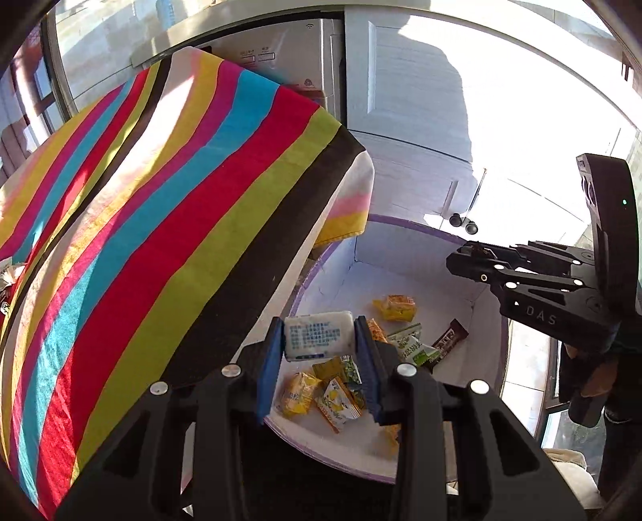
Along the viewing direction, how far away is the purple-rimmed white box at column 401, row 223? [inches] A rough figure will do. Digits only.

13

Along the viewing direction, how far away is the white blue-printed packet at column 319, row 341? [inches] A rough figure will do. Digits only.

4

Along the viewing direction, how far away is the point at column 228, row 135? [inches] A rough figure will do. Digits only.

11

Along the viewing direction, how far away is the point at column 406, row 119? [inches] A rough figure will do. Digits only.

13

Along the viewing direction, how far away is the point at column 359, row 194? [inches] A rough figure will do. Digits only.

12

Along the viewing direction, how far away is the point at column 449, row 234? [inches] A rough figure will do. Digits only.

13

